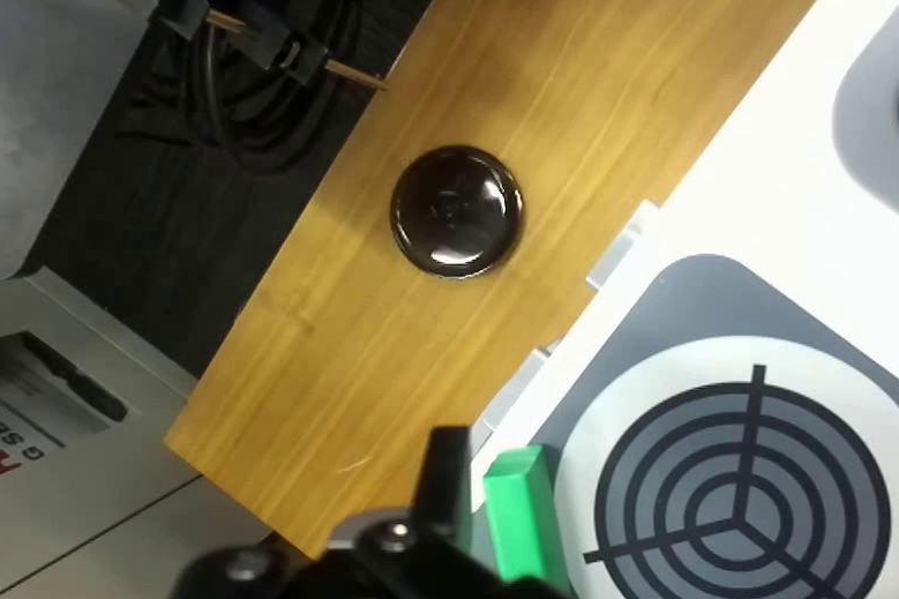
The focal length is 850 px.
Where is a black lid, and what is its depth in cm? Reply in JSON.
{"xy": [458, 199], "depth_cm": 77.6}
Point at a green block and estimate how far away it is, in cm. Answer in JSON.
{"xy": [519, 487], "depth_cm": 25.4}
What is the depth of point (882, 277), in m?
0.242
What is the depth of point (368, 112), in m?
0.780
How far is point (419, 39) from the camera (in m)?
0.757
